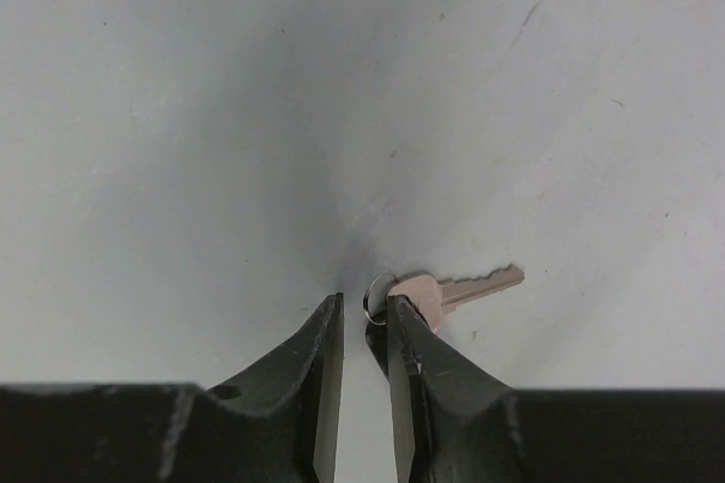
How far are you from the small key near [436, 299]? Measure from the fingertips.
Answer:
3.1 centimetres
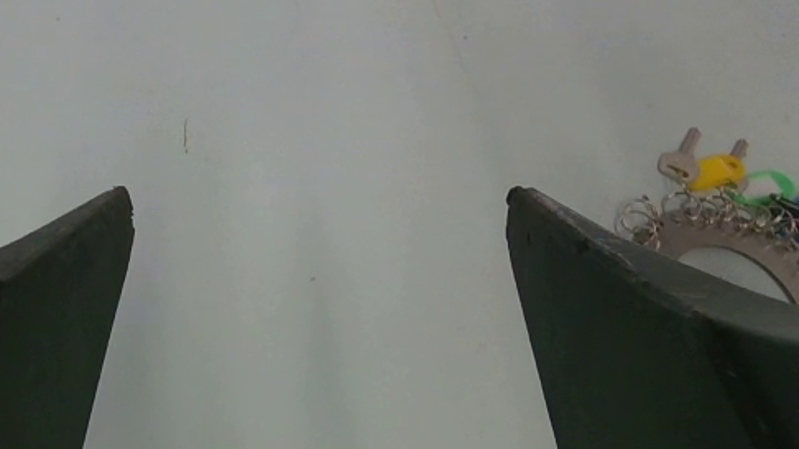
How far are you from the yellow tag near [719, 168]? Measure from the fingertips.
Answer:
40.5 centimetres
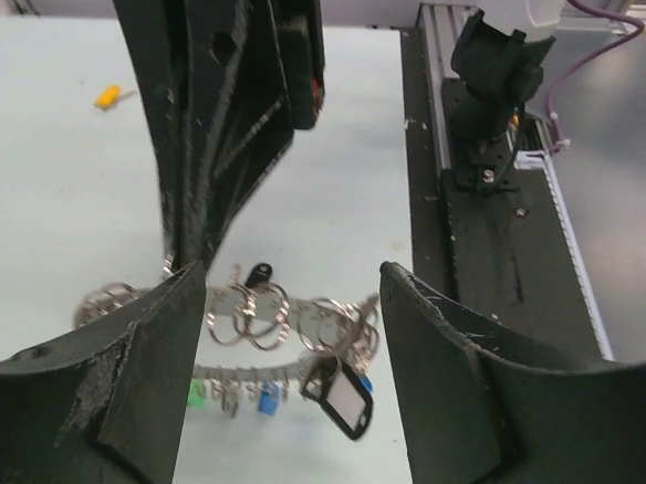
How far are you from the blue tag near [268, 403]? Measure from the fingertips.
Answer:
24.5 centimetres
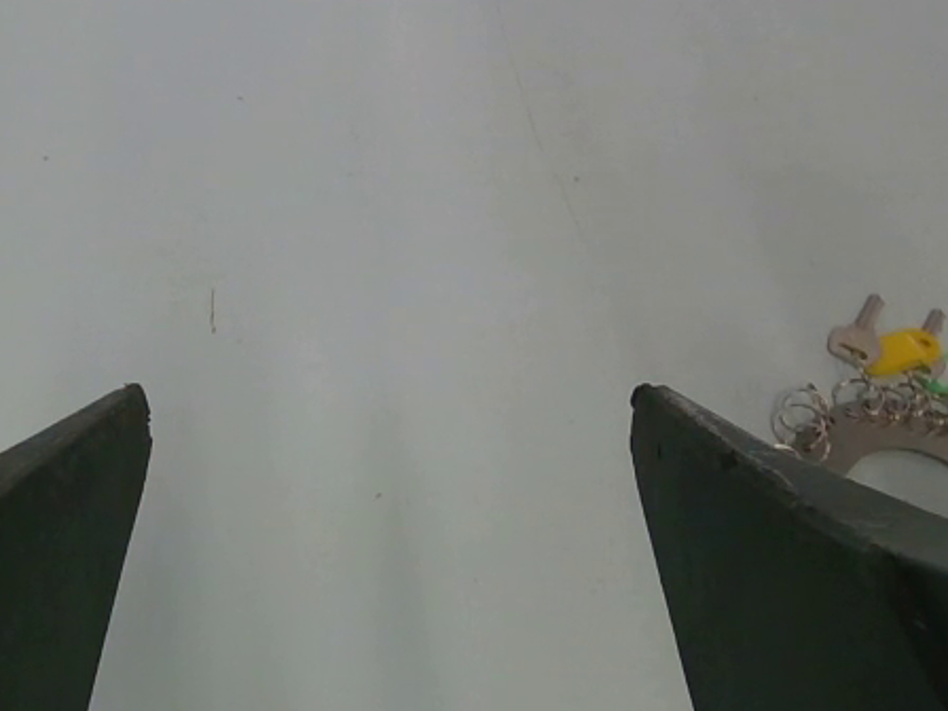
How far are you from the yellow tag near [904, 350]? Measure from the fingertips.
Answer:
39.7 centimetres
